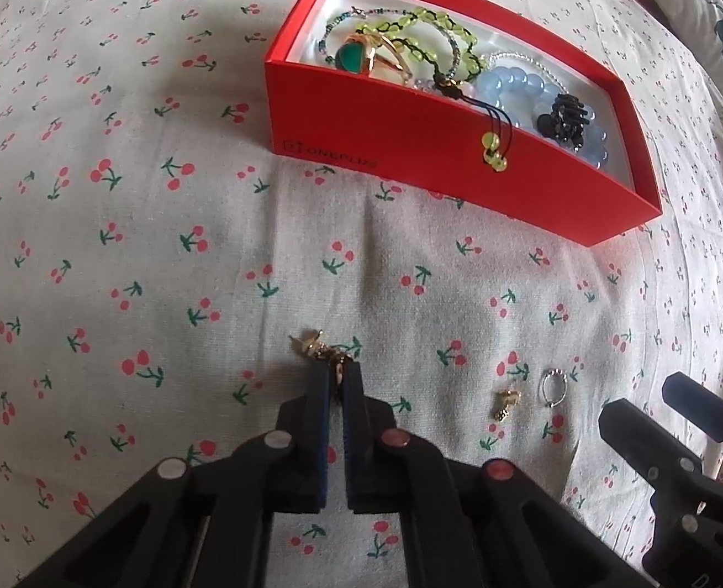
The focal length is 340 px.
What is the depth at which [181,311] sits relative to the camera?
0.115 m

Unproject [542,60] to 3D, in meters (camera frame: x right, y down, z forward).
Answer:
(0.102, -0.125, 0.134)

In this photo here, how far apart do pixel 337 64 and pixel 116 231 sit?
0.111 m

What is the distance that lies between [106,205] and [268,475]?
12.8cm

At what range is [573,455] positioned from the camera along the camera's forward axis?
0.132 meters

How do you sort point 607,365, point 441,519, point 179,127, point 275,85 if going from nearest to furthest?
point 441,519 → point 275,85 → point 179,127 → point 607,365

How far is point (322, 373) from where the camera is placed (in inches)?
4.30

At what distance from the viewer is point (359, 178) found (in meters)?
0.143

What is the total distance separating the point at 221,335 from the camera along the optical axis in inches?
4.62

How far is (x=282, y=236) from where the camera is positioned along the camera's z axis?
0.426 ft

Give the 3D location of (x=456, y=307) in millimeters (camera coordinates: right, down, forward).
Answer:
(40, 6, 138)

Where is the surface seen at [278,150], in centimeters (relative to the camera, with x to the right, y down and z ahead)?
(-3.6, -6.2, 13.6)

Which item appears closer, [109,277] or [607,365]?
[109,277]

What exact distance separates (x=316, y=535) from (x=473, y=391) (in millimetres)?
87

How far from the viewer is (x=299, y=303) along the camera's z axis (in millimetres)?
127

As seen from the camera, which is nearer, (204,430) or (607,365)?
(204,430)

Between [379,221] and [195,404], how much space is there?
104 mm

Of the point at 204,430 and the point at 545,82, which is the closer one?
the point at 204,430

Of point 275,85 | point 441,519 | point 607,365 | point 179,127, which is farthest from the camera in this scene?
point 607,365

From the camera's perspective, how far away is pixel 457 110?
3.79 inches

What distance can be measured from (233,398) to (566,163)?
0.153 metres

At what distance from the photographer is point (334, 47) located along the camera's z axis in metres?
0.113
